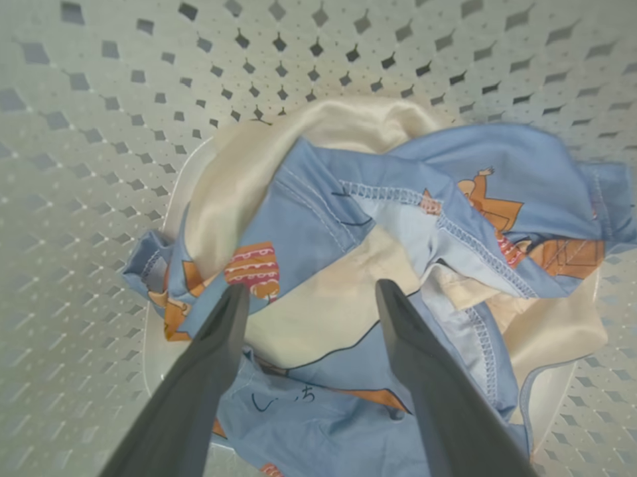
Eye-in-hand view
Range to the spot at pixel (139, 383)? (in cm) 16.7
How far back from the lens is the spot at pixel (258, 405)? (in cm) 14.7
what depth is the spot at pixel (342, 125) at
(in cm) 11.8
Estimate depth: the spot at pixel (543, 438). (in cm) 18.4
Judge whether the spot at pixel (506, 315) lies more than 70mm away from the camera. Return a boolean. True
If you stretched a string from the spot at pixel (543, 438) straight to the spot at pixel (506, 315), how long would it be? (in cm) 8.2
